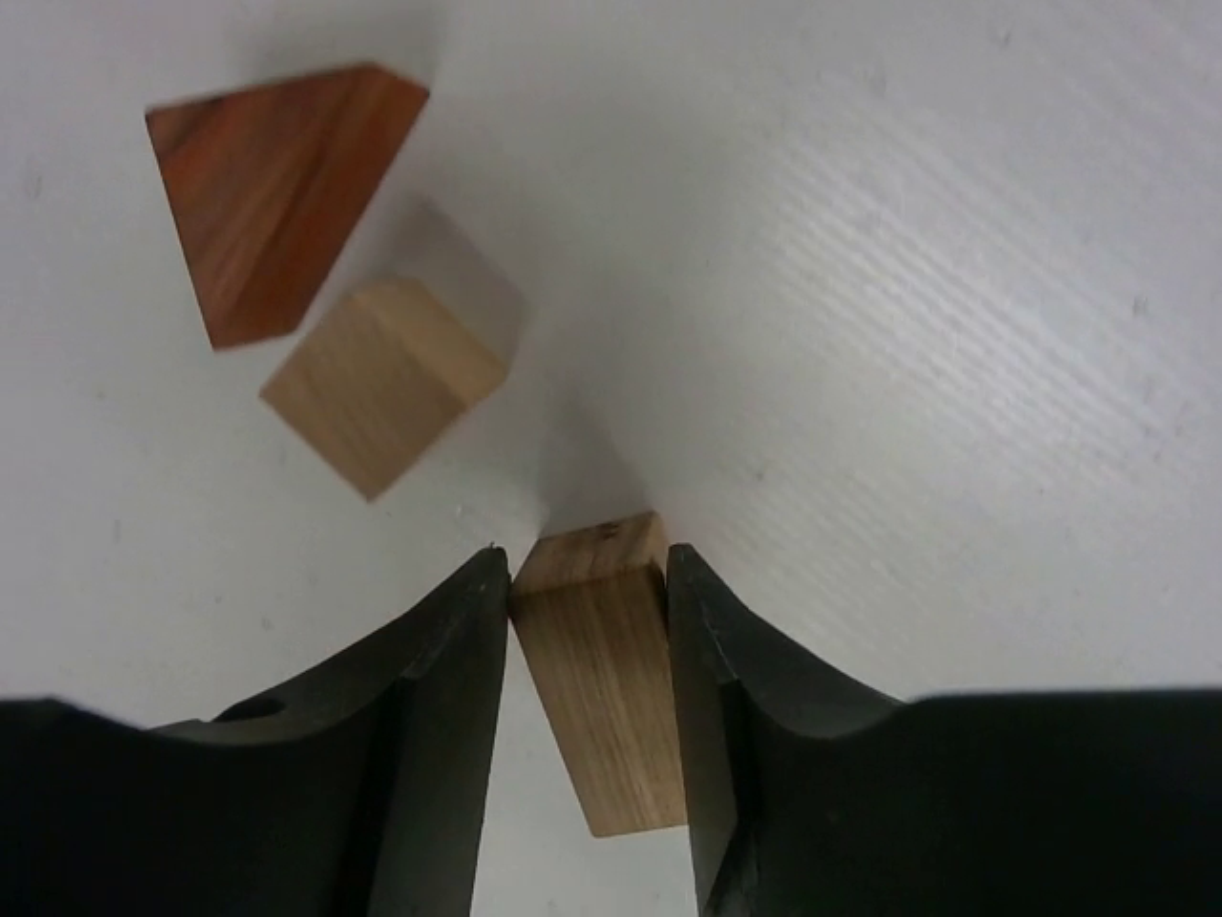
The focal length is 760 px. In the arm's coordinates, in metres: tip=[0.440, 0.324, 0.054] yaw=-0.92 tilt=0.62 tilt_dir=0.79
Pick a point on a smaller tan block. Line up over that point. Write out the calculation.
Smaller tan block: pixel (390, 383)
Spot straight below the gripper: (588, 561)
Offset right in the image: about -0.034 m
Offset up in the image: about 0.036 m
Image right, in the arm's axes = (cos(yaw), sin(yaw)) = (cos(-0.92), sin(-0.92)) = (0.606, -0.796)
Image up, in the arm's axes = (-sin(yaw), cos(yaw)) = (0.796, 0.606)
Move = offset right * image right + offset up * image up = -0.034 * (0.606, -0.796) + 0.036 * (0.796, 0.606) = (0.008, 0.049) m
Target = tip + move = (0.440, 0.324) + (0.008, 0.049) = (0.448, 0.373) m
Distance to move = sqrt(0.008^2 + 0.049^2) = 0.050 m
Already lined up (within 0.02 m)? 0.050 >= 0.02, so no
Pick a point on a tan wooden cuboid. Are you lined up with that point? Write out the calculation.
Tan wooden cuboid: pixel (602, 669)
Spot straight below the gripper: (588, 561)
Offset right in the image: about 0.003 m
Offset up in the image: about -0.019 m
Image right, in the arm's axes = (cos(yaw), sin(yaw)) = (cos(-0.92), sin(-0.92)) = (0.606, -0.796)
Image up, in the arm's axes = (-sin(yaw), cos(yaw)) = (0.796, 0.606)
Move = offset right * image right + offset up * image up = 0.003 * (0.606, -0.796) + (-0.019) * (0.796, 0.606) = (-0.013, -0.014) m
Target = tip + move = (0.440, 0.324) + (-0.013, -0.014) = (0.427, 0.310) m
Distance to move = sqrt((-0.013)^2 + (-0.014)^2) = 0.019 m
Lined up (within 0.02 m)? 0.019 < 0.02, so yes
